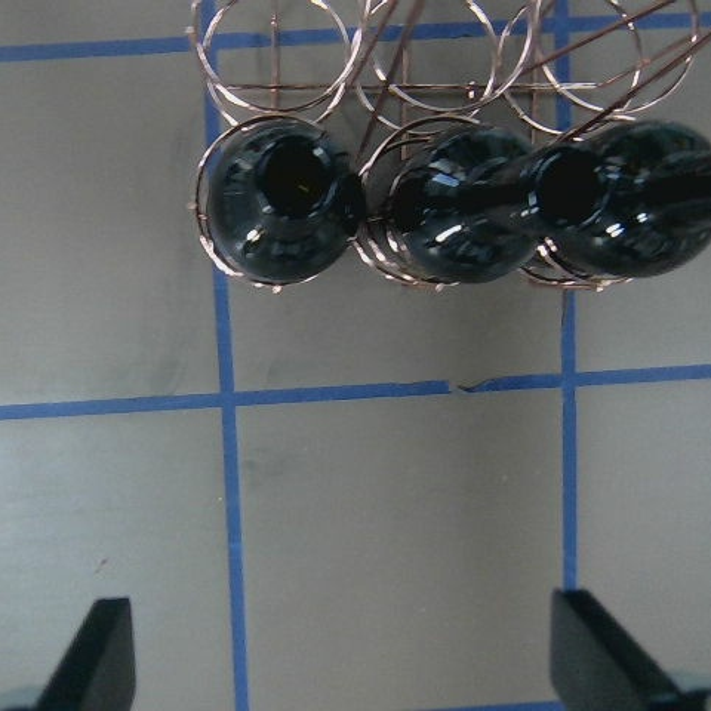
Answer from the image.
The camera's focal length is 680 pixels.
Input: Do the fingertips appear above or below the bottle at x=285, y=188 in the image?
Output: The fingertips appear below the bottle at x=285, y=188 in the image.
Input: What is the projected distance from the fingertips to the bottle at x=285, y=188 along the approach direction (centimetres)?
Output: I'd say 13.6 centimetres.
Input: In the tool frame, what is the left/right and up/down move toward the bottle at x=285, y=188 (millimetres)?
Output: It's 13 millimetres left and 116 millimetres up.
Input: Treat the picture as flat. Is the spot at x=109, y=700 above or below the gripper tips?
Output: The spot at x=109, y=700 appears below the gripper tips in the picture.
